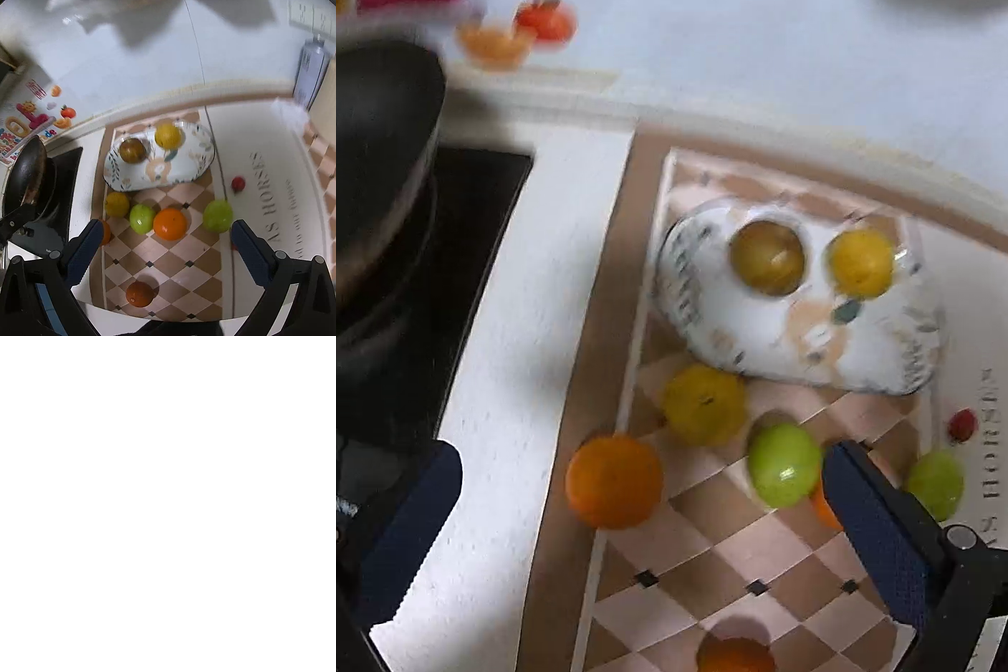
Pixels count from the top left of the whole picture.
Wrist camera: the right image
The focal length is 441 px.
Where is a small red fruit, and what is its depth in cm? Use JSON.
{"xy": [962, 426], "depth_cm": 31.5}
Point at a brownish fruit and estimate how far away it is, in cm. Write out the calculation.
Pixel: (768, 257)
Endpoints: (729, 258), (807, 258)
Size in pixels = 807 - 729 = 78 px
Actual size: about 6.1 cm
Distance from the camera = focal length * actual size / size in pixels = 441 * 6.1 / 78 = 34.5 cm
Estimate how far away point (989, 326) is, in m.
0.39
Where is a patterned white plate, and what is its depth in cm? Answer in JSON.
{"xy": [886, 344], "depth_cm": 35.4}
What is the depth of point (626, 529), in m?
0.26
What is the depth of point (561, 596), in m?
0.26
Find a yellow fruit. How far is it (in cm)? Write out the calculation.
Pixel: (704, 404)
Endpoints: (661, 393), (747, 421)
Size in pixels = sqrt((747 - 661)^2 + (421 - 393)^2) = 90 px
Actual size: about 6.1 cm
Distance from the camera = focal length * actual size / size in pixels = 441 * 6.1 / 90 = 29.9 cm
